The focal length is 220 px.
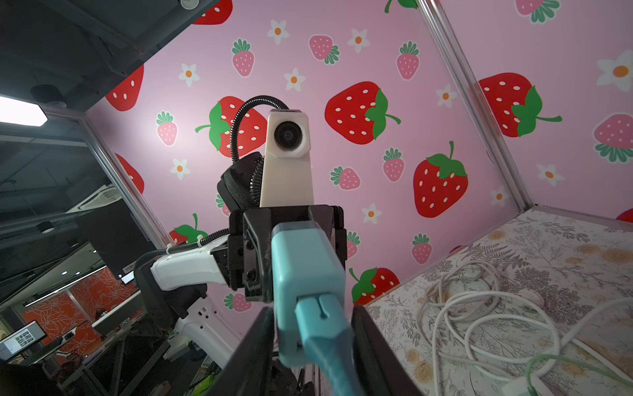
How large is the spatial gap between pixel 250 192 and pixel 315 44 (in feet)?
1.932

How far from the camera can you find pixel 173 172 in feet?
2.329

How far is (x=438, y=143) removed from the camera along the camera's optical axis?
2.208ft

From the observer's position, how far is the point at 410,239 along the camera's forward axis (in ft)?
2.336

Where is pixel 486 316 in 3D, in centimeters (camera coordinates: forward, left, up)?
(43.0, -33.9, -22.2)

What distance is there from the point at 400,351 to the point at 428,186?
17.09 inches

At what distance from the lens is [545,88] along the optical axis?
478 millimetres

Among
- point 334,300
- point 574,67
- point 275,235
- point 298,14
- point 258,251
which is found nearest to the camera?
point 334,300

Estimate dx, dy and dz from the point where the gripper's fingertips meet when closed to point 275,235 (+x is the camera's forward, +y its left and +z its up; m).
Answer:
(0.005, 0.018, 0.033)

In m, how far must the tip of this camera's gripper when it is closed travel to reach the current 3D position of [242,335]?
0.838

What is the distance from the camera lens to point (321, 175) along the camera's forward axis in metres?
0.692

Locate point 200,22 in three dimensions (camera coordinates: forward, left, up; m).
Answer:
(0.647, 0.329, 0.468)

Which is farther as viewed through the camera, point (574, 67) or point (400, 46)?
point (400, 46)

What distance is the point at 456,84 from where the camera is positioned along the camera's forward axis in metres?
0.649

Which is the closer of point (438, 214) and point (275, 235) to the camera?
point (275, 235)

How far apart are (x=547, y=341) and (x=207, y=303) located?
0.574 m

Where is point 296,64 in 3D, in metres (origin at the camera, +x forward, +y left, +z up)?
(0.655, 0.049, 0.359)

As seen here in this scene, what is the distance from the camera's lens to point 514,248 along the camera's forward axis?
54.6cm

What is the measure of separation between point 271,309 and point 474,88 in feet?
2.581

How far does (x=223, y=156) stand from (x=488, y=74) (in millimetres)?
773

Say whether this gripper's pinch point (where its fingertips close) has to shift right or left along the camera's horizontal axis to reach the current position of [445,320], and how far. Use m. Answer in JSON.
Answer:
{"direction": "right", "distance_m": 0.281}

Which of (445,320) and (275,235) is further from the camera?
(445,320)

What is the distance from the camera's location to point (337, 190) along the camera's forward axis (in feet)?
2.289

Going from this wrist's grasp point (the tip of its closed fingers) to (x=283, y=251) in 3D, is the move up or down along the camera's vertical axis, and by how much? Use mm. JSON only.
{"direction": "up", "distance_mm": 30}

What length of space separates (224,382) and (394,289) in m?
0.696

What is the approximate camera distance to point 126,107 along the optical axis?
68.6 centimetres

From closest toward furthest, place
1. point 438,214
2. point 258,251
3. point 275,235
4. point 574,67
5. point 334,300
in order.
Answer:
point 334,300, point 275,235, point 258,251, point 574,67, point 438,214
